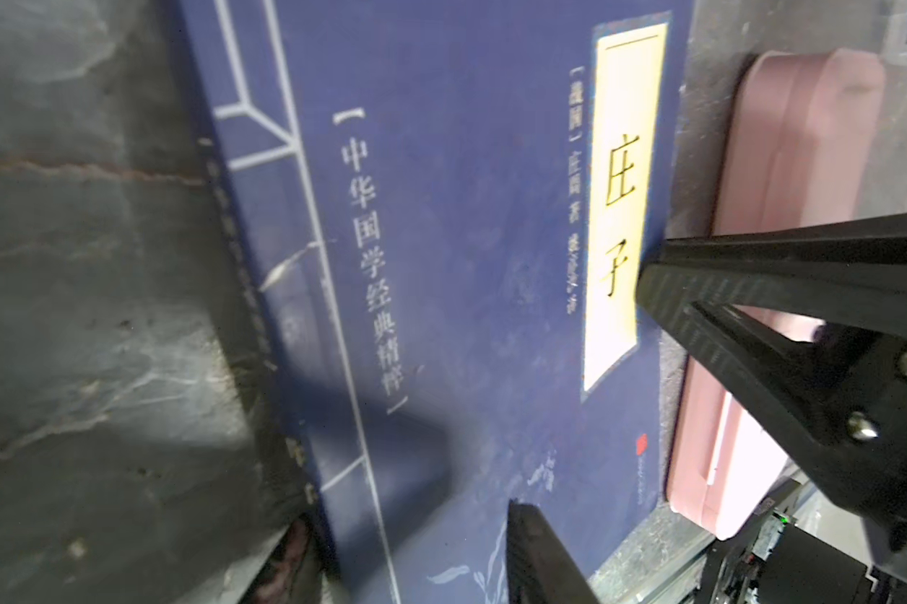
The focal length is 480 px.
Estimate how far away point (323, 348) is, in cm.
7.4
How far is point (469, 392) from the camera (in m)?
0.101
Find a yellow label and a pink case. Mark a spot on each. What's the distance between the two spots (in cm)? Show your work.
Yellow label: at (630, 53), depth ≈ 11.3 cm
Pink case: at (807, 104), depth ≈ 16.7 cm
Gap across the image ≈ 8.6 cm
Depth gap = 16.7 - 11.3 = 5.4 cm
Distance = √(gap across the image² + depth gap²) = √(8.6² + 5.4²) = 10.2 cm
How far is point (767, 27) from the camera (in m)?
0.190
